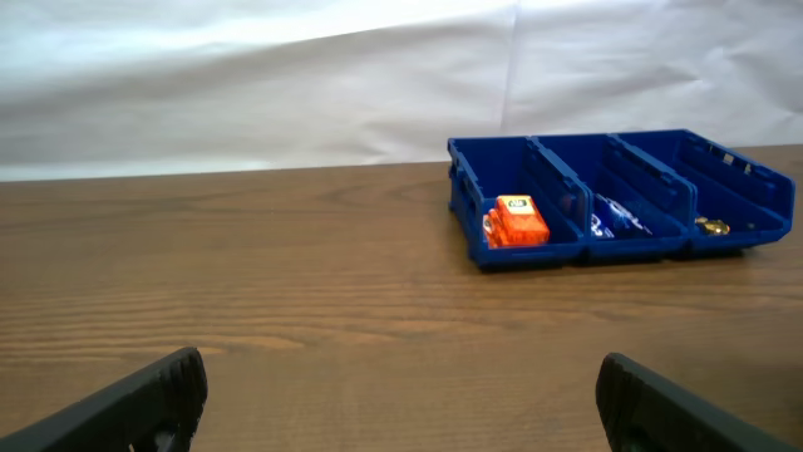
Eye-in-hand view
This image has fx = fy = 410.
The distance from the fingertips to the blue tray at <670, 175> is 39 cm.
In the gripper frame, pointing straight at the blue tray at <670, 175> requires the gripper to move down.
